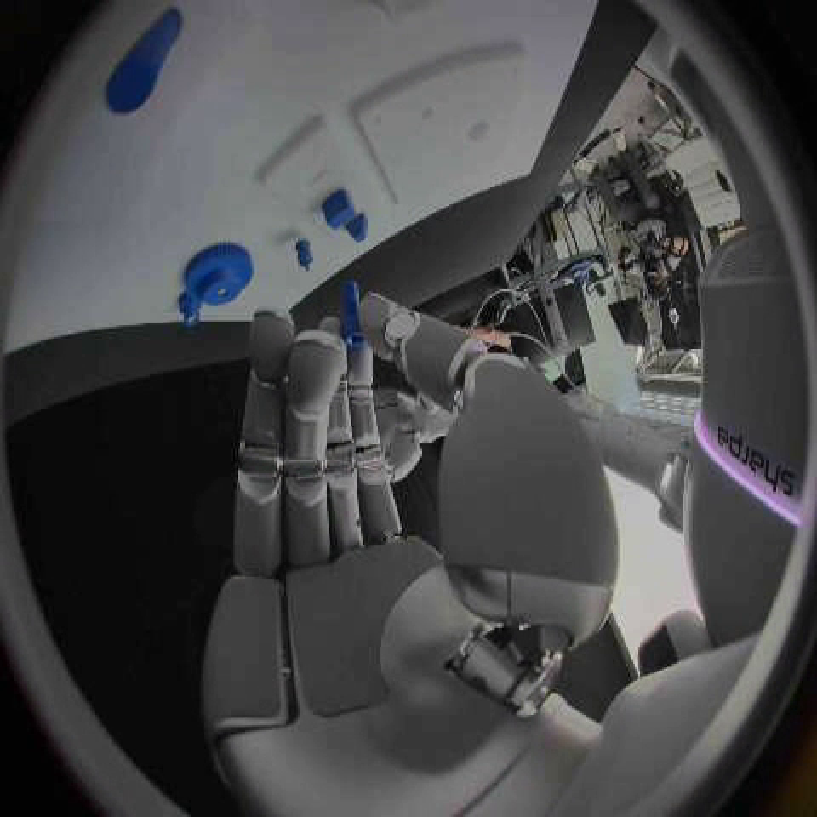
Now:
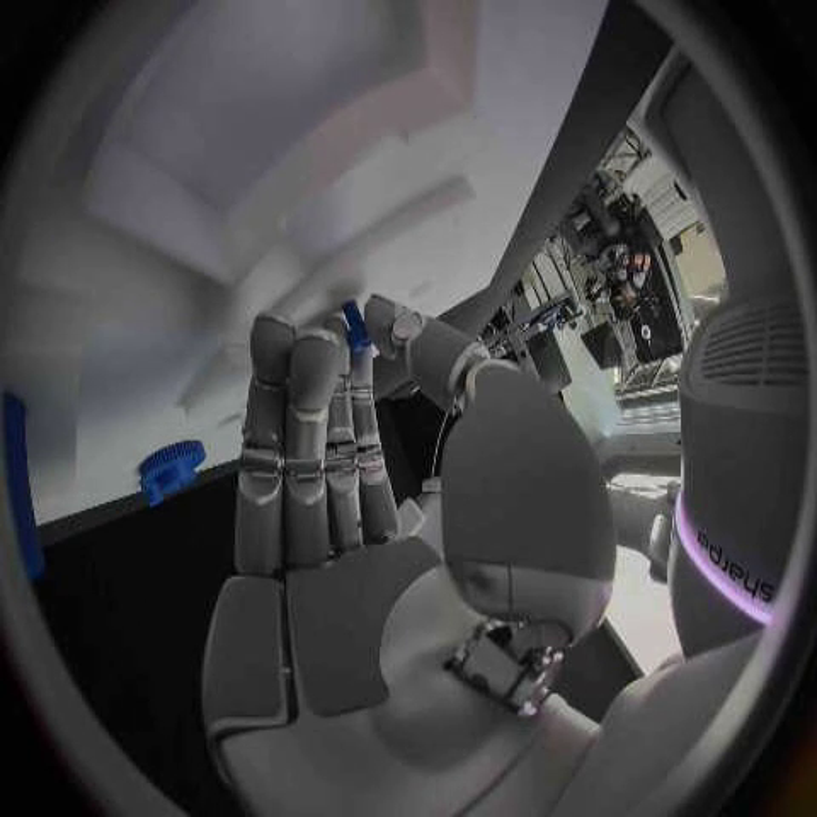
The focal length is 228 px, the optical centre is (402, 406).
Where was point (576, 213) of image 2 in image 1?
[616, 178]
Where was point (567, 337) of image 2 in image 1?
[595, 301]
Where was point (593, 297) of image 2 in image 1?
[625, 266]
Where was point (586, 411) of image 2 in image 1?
[604, 382]
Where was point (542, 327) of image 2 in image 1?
[569, 281]
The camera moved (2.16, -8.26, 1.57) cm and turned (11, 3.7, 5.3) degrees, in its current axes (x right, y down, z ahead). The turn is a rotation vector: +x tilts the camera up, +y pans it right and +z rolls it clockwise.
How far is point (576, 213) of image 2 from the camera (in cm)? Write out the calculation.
In image 1: (616, 178)
Lens distortion: too large to triangulate
Depth ≈ 135.1 cm
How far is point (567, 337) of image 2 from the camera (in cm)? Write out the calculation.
In image 1: (595, 301)
Lens distortion: too large to triangulate
Depth ≈ 252.9 cm
